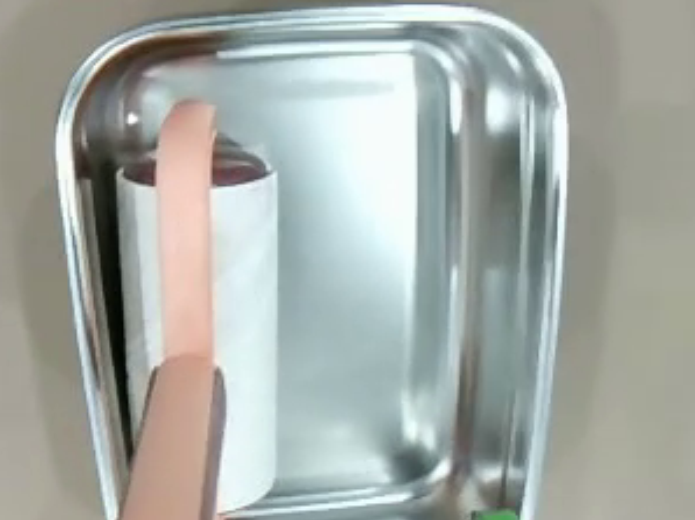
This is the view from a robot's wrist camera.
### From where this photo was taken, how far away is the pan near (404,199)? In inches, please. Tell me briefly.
Somewhere near 10.6 in.

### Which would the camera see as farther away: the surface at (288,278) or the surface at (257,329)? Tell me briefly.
Looks like the surface at (288,278).

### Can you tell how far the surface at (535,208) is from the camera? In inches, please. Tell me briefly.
Estimated at 8.9 in.

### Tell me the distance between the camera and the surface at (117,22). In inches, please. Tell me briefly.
Around 9.4 in.

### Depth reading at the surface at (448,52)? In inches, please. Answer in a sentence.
The surface at (448,52) sits about 9.8 in away.

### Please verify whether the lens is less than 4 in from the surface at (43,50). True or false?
false

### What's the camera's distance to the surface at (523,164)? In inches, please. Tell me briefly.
Roughly 9.1 in.

